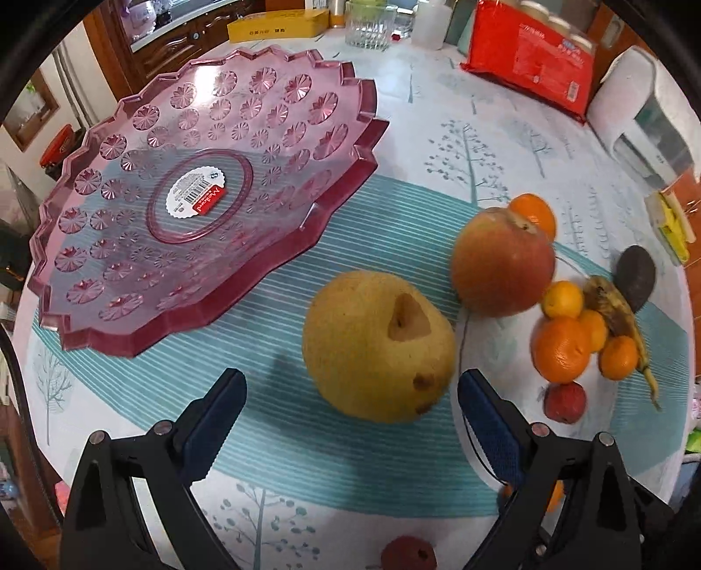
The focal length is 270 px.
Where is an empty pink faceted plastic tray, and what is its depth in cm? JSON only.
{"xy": [197, 197], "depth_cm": 17.4}
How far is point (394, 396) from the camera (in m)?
0.093
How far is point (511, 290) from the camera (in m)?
0.124
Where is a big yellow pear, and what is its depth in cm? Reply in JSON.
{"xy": [376, 346], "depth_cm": 9.5}
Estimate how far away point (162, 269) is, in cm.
14.1
